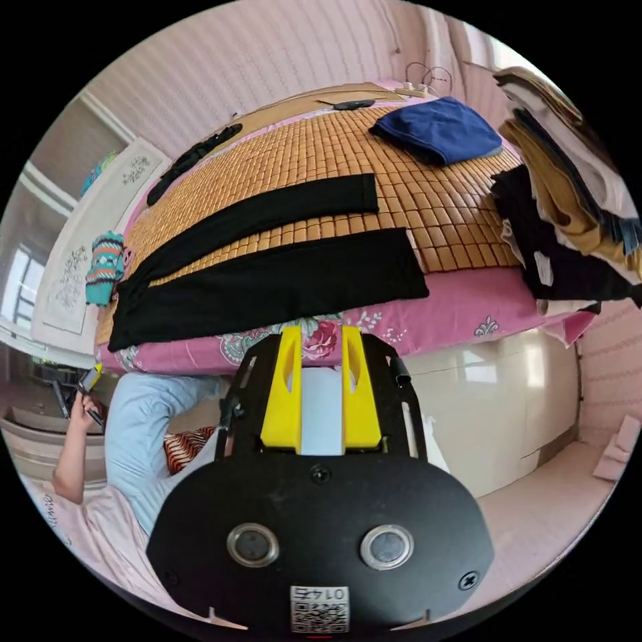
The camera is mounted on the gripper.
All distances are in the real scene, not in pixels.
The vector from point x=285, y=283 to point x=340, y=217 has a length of 14 cm.
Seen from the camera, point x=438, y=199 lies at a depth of 23 cm.
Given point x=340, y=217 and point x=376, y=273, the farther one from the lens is point x=340, y=217.
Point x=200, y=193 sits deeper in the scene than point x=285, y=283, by 20 cm.
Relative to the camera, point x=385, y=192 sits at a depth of 26 cm.
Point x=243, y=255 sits 29 cm from the camera.
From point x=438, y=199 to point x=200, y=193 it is 69 cm.
